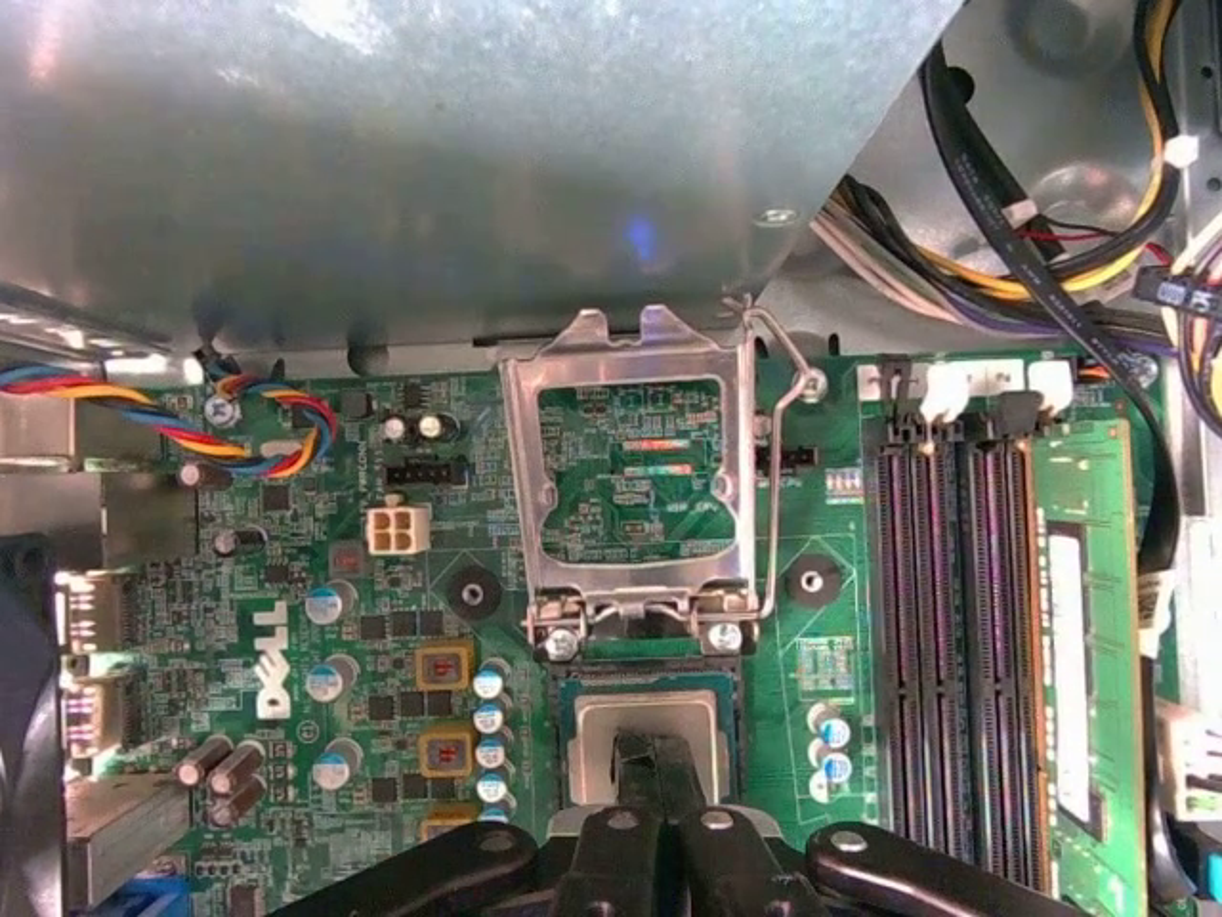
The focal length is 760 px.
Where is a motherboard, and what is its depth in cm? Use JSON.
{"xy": [841, 671], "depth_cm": 16.8}
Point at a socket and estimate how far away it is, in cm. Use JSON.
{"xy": [562, 751], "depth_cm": 16.5}
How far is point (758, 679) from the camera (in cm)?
16.9
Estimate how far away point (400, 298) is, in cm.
13.9
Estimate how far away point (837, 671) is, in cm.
16.8
